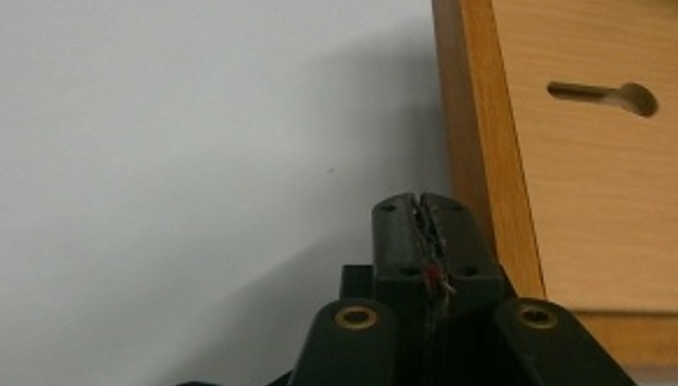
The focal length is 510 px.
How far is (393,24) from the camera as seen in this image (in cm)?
19.2

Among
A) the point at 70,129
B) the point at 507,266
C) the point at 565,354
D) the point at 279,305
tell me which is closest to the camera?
the point at 565,354

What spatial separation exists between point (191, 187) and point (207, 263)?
0.024 metres

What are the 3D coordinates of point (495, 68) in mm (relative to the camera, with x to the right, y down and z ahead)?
(32, -25, 102)

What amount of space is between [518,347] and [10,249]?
121mm

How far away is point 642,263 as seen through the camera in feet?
0.277

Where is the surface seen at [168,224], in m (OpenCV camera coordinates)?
(-0.045, 0.008, 0.135)

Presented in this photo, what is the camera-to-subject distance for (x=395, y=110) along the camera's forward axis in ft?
0.553

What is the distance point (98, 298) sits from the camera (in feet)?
0.399

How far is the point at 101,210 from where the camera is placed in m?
0.135

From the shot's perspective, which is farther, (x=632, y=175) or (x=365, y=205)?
(x=365, y=205)

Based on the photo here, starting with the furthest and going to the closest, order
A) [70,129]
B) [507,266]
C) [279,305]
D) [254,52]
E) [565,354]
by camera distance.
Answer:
1. [254,52]
2. [70,129]
3. [279,305]
4. [507,266]
5. [565,354]

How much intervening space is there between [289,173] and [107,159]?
0.050 meters

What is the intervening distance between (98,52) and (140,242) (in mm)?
70

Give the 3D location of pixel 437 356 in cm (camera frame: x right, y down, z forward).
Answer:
(1.4, 2.4, 7.2)

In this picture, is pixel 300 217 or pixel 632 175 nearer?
pixel 632 175

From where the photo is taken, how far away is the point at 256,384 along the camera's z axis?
0.378ft

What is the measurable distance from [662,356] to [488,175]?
0.134ft

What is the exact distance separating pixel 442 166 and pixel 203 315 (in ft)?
0.275

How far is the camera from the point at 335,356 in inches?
2.31

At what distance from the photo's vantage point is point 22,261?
0.125 meters

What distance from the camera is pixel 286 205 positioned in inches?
5.62
